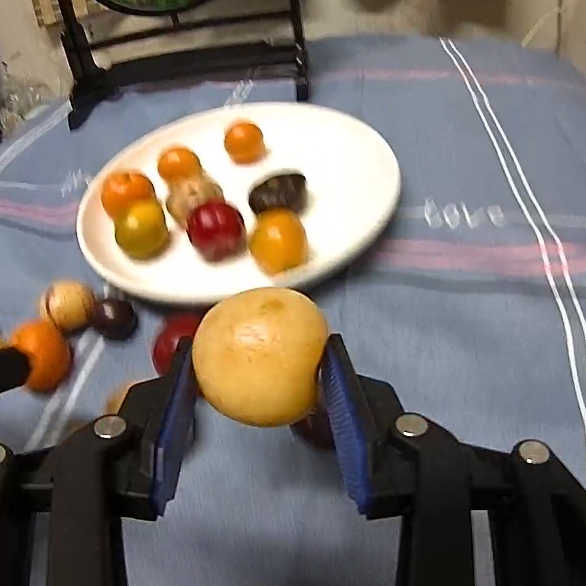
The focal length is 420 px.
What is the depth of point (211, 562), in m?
0.15
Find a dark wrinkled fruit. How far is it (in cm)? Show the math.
Pixel: (281, 192)
Endpoints: (249, 194), (306, 192)
Apparent size = sqrt((306 - 249)^2 + (194 - 192)^2) = 57 px
Real size: about 4.2 cm
Distance = focal length * real size / apparent size = 420 * 4.2 / 57 = 30.9 cm
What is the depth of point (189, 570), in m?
0.14
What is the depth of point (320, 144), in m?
0.37
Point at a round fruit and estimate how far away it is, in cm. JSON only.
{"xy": [259, 345], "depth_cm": 9.9}
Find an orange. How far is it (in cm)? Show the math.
Pixel: (123, 189)
Endpoints: (101, 201), (148, 178)
Apparent size = sqrt((148 - 101)^2 + (201 - 178)^2) = 52 px
Real size: about 4.3 cm
Distance = focal length * real size / apparent size = 420 * 4.3 / 52 = 34.7 cm
